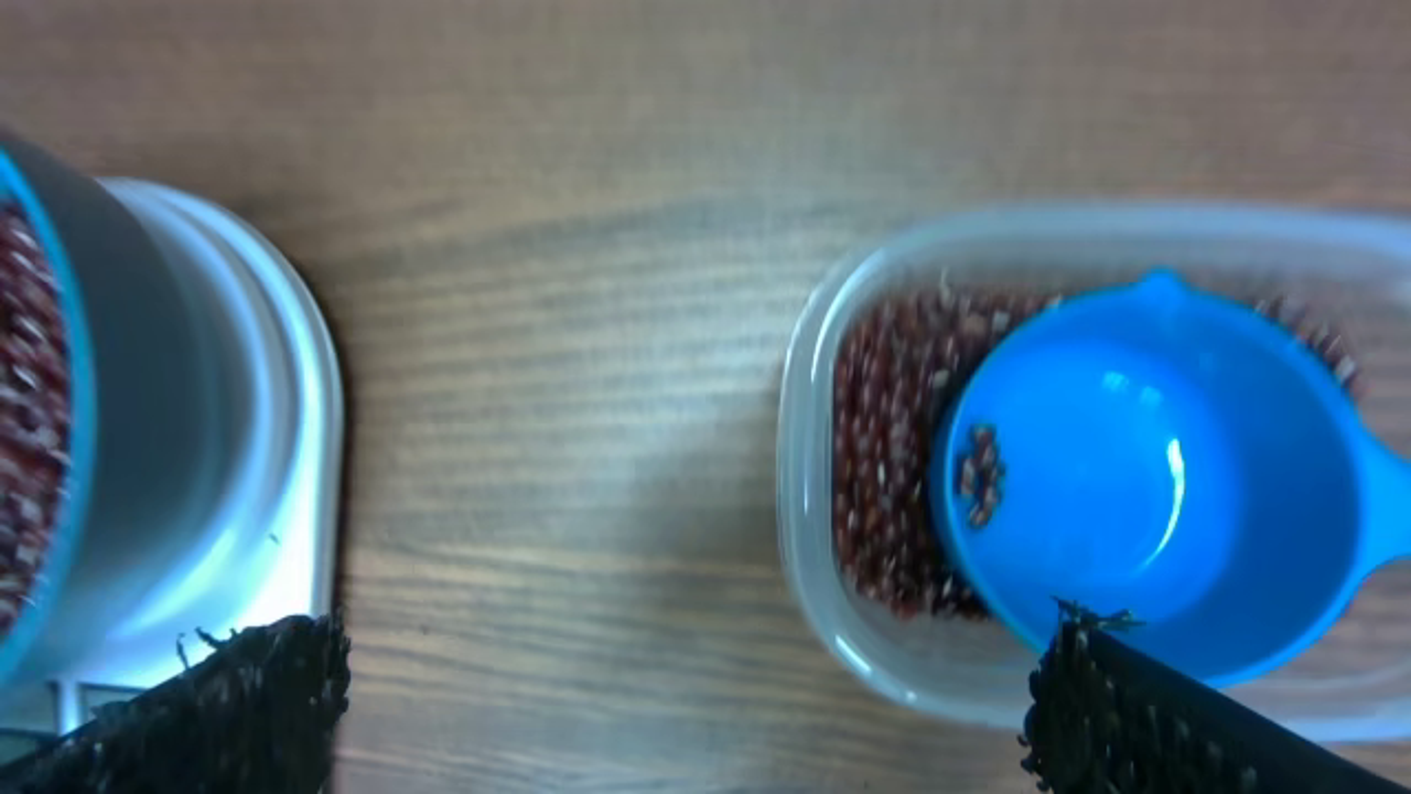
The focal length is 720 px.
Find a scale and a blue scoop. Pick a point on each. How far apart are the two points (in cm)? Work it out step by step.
Scale: pixel (276, 495), depth ≈ 21.9 cm
Blue scoop: pixel (1202, 510), depth ≈ 18.5 cm
Gap across the image ≈ 26.1 cm
Depth gap = 21.9 - 18.5 = 3.4 cm
Straight-line distance = √(gap across the image² + depth gap²) = √(26.1² + 3.4²) = 26.3 cm
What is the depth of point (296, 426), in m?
0.221
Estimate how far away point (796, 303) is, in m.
0.235
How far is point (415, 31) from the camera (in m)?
0.250
